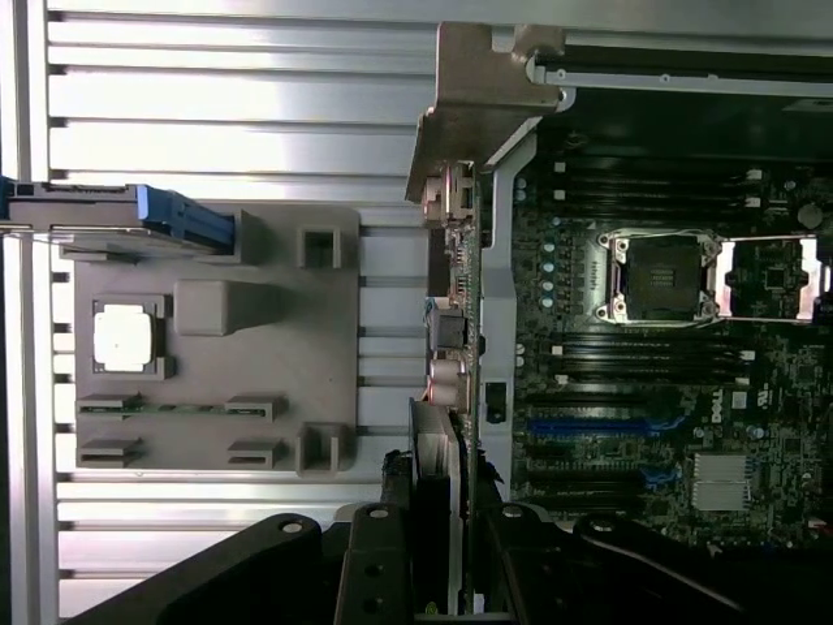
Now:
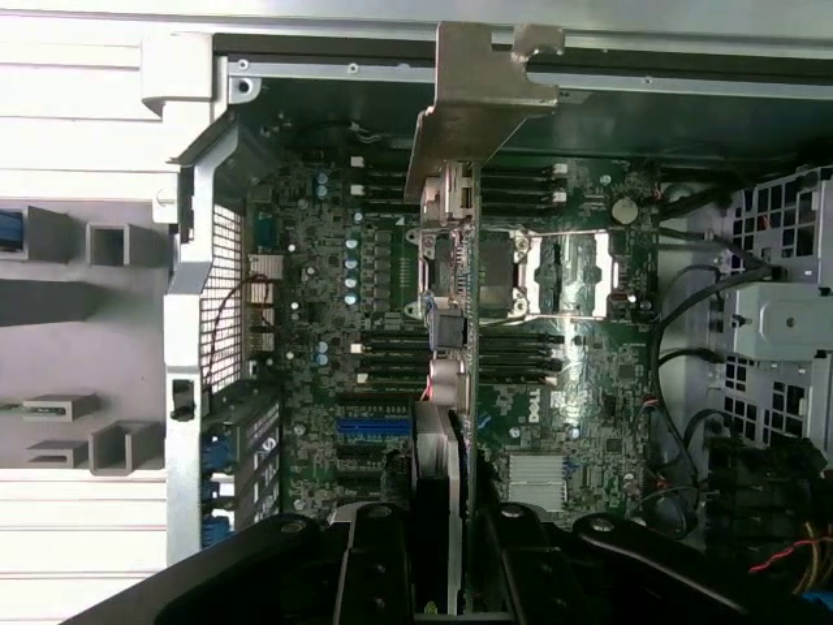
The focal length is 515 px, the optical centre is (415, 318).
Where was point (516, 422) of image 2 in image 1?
[699, 422]
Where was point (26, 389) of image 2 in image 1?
[218, 392]
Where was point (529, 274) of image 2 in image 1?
[719, 277]
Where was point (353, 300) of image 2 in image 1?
[550, 302]
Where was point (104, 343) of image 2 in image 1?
[294, 345]
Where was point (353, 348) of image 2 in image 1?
[554, 350]
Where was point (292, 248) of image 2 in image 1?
hidden
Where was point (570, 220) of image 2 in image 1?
[755, 225]
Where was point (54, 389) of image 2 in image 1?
[243, 392]
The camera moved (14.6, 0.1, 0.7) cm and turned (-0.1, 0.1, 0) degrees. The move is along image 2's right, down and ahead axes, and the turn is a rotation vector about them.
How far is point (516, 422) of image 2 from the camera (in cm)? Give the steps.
In image 1: (699, 422)
Lens distortion: small
Without the rotation = (699, 422) rotated by (0.1, -0.1, 0) degrees = (698, 421)
Parallax in x = 698 - 516 = 182 px
Pixels from centre = 698 - 415 = 283 px
Depth = (focal length * move right - pixels from centre * move ahead) / parallax = (515 * 14.6 - 283 * 0.7) / 182 = (7519 - 198.1) / 182 = 7320.9 / 182 = 40.2 cm
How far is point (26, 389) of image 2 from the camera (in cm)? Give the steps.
In image 1: (218, 392)
Lens distortion: small
Without the rotation = (218, 392) rotated by (0.1, -0.1, 0) degrees = (217, 391)
Parallax in x = 217 - 26 = 191 px
Pixels from centre = 217 - 415 = -198 px
Depth = (focal length * move right - pixels from centre * move ahead) / parallax = (515 * 14.6 - (-198) * 0.7) / 191 = (7519 - (-138.6)) / 191 = 7657.6 / 191 = 40.1 cm
